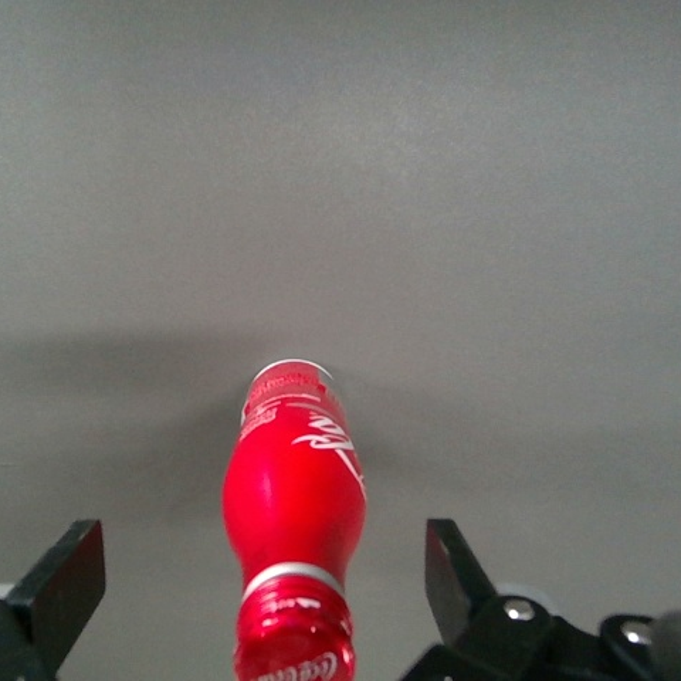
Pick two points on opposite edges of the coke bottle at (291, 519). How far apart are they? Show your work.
True span ≈ 4.2 cm
Edge pixels: (223, 519), (363, 519)
Span in pixels = 363 - 223 = 140 px
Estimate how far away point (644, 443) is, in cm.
30.0
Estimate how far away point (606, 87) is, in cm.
26.1
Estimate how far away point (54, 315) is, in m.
0.277
